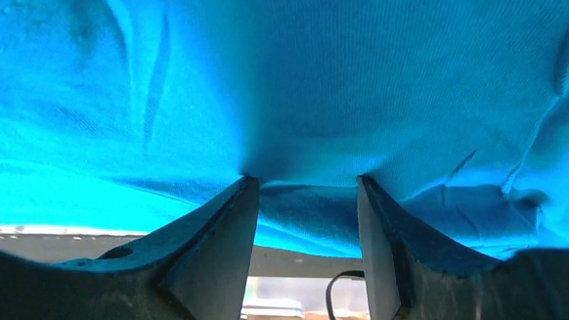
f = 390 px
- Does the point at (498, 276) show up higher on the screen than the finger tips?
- No.
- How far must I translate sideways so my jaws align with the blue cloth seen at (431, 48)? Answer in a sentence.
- I need to move sideways to line up with the blue cloth, and the move is 32 millimeters to the right.
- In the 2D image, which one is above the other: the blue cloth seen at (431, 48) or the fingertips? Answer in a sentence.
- The blue cloth seen at (431, 48) appears above the fingertips in the 2D image.
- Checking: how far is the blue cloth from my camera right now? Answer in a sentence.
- From the viewpoint of this photo, the blue cloth is 94 millimeters away.
